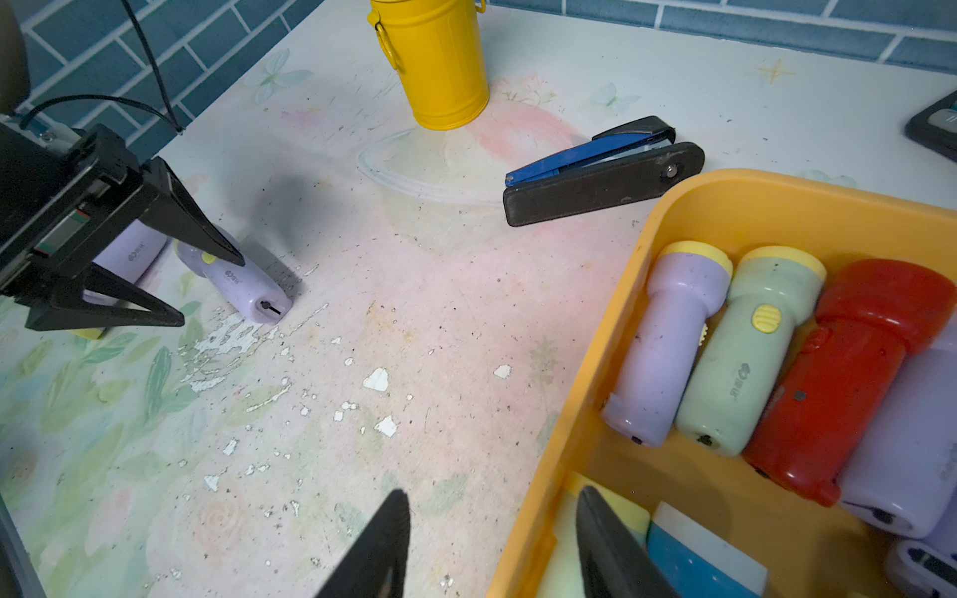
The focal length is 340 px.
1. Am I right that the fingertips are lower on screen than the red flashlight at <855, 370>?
Yes.
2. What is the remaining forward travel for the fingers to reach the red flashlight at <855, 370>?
Roughly 8.0 centimeters ahead of the tips.
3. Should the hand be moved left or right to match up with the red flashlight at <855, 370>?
Right for the red flashlight at <855, 370>.
